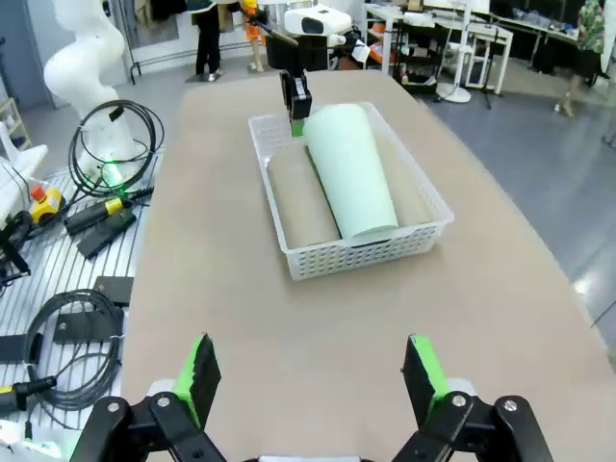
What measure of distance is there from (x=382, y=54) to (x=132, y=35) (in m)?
2.708

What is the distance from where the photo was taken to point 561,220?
1.776 meters

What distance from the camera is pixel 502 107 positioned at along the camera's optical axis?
2.806 m

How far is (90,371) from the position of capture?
47.6cm

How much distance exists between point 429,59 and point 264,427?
2.936 m

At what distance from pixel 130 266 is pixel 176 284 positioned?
27.5cm

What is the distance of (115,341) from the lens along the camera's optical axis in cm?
50.5

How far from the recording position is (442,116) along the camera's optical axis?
2.585 meters

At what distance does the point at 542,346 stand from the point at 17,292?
0.965 m

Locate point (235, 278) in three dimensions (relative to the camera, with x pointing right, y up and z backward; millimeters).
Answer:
(-94, -46, -432)

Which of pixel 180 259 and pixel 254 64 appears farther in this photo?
pixel 254 64

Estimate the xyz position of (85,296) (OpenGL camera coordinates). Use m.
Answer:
(-0.418, -0.102, -0.551)

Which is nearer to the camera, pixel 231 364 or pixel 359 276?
pixel 231 364

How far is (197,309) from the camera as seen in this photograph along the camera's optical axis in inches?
15.74

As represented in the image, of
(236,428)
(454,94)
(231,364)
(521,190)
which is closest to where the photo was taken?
(236,428)

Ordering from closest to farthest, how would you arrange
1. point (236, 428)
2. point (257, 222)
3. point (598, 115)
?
1. point (236, 428)
2. point (257, 222)
3. point (598, 115)

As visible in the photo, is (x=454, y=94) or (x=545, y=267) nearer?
(x=545, y=267)

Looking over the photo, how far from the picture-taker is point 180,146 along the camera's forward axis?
0.662 m

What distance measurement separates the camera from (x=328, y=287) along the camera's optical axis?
0.421m

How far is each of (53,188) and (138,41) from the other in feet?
11.324

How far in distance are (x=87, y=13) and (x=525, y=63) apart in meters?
5.553

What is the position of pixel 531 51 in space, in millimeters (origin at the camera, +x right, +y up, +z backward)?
(3180, 2736, -3744)

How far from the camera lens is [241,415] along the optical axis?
31.3 cm
